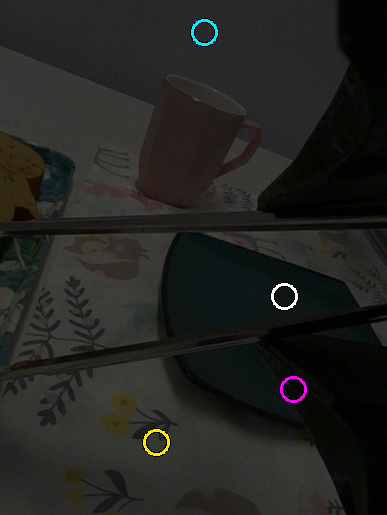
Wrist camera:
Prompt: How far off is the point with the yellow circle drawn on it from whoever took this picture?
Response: 231 mm

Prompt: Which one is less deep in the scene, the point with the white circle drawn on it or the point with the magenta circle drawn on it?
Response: the point with the magenta circle drawn on it

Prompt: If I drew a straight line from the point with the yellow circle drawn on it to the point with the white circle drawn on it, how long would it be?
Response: 173 mm

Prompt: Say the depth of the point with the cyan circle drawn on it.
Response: 743 mm

